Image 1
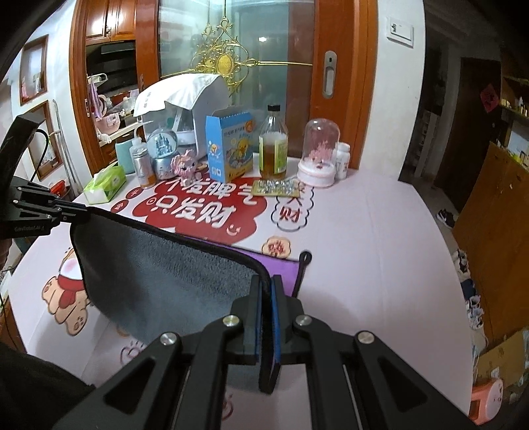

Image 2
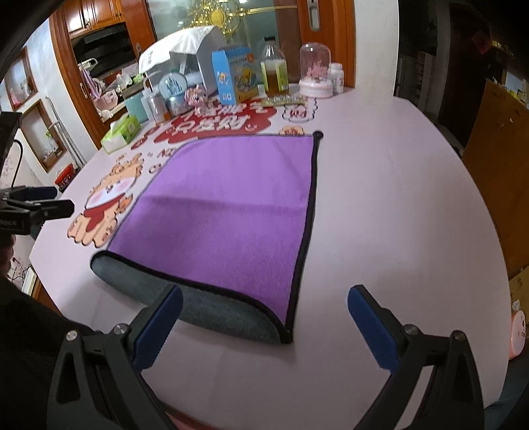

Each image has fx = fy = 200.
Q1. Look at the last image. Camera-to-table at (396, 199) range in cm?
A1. 24.3 cm

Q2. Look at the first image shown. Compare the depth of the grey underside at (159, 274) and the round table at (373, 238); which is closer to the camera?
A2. The grey underside

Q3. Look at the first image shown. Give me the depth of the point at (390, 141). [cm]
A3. 52.3 cm

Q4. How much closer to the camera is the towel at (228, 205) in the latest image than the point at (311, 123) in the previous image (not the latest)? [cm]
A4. 17.6 cm

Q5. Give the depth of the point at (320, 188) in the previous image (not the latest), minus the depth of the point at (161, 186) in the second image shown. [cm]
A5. 19.5 cm

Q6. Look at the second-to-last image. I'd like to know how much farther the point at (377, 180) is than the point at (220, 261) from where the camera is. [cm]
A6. 42.3 cm

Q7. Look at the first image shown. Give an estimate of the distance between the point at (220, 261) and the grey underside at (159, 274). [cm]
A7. 7.2 cm

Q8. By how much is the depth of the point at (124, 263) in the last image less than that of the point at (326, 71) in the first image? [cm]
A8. 24.2 cm

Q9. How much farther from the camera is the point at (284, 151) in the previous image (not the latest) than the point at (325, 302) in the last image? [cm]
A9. 30.0 cm

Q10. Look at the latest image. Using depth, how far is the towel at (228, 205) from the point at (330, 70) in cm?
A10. 53.6 cm

